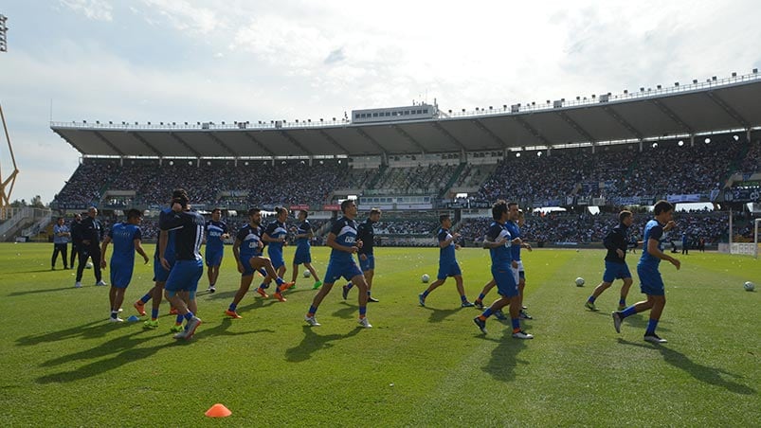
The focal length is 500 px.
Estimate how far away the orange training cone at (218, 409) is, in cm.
453.1
